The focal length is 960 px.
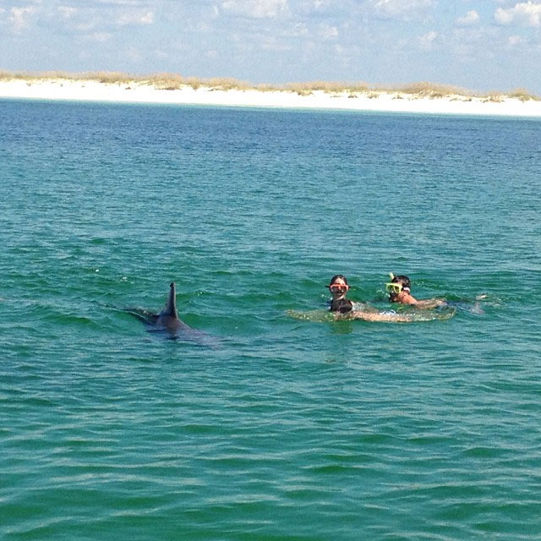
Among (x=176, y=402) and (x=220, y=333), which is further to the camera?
(x=220, y=333)

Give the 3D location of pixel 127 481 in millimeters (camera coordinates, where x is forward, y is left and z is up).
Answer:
(10617, 1588, -2338)

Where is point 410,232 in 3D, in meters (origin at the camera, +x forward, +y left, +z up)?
(29.27, -4.27, 1.15)

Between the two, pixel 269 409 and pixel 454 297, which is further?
pixel 454 297

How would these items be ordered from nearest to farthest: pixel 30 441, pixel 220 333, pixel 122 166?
pixel 30 441 → pixel 220 333 → pixel 122 166

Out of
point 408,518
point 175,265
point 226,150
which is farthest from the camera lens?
point 226,150

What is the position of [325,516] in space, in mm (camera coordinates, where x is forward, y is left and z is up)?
(9992, -569, -2562)

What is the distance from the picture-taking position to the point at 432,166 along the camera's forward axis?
182 ft

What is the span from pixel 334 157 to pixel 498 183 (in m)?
14.9

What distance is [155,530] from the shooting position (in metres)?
9.62

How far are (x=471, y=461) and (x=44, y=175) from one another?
33272 mm

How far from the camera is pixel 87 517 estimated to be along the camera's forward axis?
9.84m

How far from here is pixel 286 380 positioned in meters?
14.3

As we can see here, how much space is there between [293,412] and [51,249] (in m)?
12.8

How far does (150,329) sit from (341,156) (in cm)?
4401

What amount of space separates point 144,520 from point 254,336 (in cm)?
747

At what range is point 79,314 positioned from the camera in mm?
17953

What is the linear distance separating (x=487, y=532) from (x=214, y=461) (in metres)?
3.28

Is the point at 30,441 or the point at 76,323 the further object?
the point at 76,323

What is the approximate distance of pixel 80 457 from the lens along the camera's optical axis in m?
11.3

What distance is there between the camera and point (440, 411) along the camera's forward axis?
43.2 feet

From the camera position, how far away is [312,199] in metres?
36.6

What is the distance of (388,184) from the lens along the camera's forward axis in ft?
142
